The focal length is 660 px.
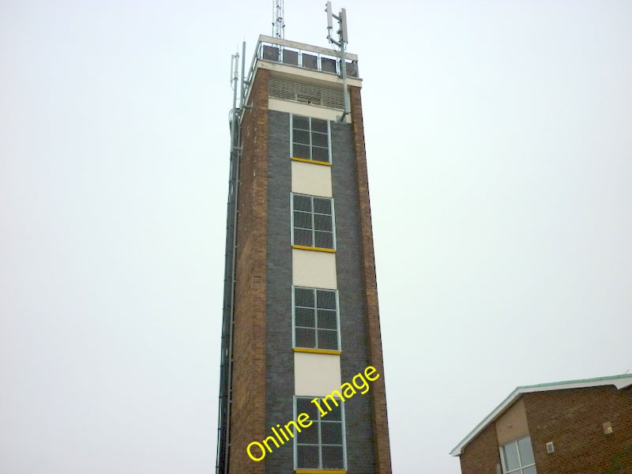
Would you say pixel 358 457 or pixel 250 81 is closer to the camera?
pixel 358 457

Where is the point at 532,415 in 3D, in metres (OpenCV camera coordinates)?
(7.78, 6.44, 23.73)

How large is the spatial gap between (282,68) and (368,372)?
1218 cm

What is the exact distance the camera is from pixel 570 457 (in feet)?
71.8

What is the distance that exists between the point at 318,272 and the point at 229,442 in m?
6.40

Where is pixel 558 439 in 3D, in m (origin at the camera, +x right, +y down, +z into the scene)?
(8.27, 6.90, 22.44)

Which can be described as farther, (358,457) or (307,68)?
(307,68)

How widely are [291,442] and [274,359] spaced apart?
251 cm

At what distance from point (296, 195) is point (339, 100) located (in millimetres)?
5022

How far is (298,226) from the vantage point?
22.8 m

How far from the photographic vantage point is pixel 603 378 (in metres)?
20.8

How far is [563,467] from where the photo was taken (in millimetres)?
22062

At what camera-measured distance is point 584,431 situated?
21531 mm

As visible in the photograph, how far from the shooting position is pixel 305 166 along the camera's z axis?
24156 millimetres

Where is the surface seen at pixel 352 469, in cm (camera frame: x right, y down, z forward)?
(109, 690, 1953)

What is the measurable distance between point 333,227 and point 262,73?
6841mm

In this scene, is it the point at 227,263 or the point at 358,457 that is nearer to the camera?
the point at 358,457

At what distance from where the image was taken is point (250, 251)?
2228 centimetres

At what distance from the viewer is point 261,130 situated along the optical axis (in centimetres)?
2422

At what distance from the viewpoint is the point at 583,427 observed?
2159 centimetres

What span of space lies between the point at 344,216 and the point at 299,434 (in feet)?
25.8
